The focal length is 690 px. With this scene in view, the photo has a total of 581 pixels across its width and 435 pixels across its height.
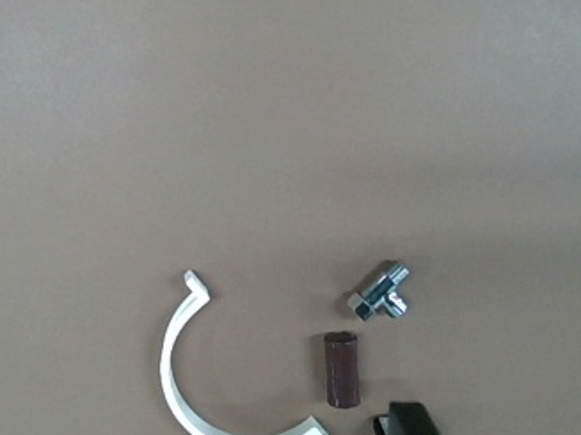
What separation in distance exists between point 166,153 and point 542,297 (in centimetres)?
36.2

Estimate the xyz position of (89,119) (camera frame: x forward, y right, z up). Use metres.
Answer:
(0.576, -0.173, 0.084)

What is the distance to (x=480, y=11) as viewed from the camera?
59.9cm

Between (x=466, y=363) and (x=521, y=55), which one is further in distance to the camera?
(x=466, y=363)

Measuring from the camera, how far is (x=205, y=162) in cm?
59.3

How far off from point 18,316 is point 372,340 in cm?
31.6

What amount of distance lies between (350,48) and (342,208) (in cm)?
13.9

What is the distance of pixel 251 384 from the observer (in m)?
0.629

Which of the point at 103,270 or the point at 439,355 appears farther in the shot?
the point at 439,355

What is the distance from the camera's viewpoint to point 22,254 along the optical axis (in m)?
0.588

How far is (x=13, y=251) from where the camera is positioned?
586mm

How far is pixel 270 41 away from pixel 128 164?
16.1cm

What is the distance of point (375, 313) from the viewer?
62.7cm

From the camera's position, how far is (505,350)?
0.651m

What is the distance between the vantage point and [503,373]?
655 mm

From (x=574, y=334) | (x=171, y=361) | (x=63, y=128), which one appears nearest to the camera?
(x=63, y=128)

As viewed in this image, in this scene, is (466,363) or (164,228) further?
(466,363)

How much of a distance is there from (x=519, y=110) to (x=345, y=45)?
6.46 inches

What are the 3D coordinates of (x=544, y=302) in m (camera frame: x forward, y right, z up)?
(0.648, 0.227, -0.076)

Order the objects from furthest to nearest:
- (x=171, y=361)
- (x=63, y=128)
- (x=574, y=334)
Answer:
(x=574, y=334) → (x=171, y=361) → (x=63, y=128)

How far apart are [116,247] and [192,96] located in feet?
0.485

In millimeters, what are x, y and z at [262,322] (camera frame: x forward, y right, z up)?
(621, -27, -93)

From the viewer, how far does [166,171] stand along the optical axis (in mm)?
590
